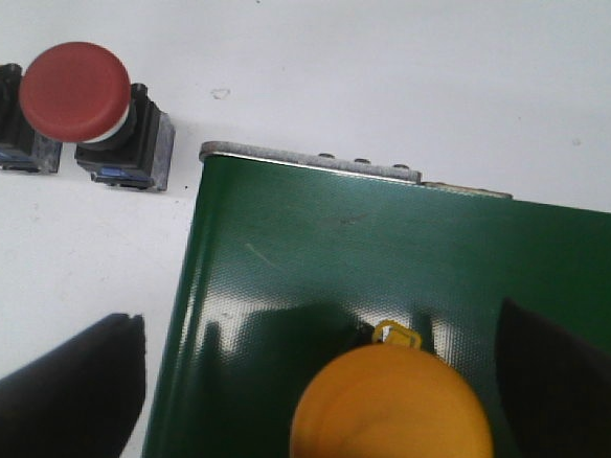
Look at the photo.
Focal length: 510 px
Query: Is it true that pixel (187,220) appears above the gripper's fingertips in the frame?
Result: yes
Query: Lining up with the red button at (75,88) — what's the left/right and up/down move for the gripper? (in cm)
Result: left 8.5 centimeters; up 5.4 centimeters
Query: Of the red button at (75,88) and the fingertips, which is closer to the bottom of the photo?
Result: the fingertips
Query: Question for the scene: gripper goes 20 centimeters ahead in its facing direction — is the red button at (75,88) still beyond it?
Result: no
